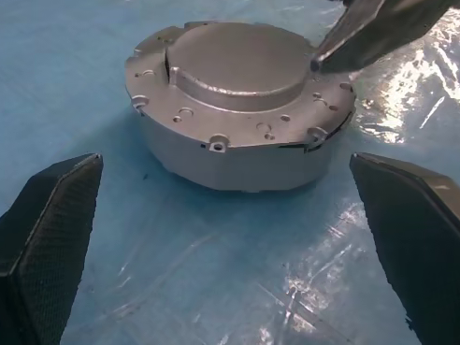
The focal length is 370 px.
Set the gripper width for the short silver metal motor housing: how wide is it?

About 8.0 cm.

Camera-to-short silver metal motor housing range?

About 13.0 cm.

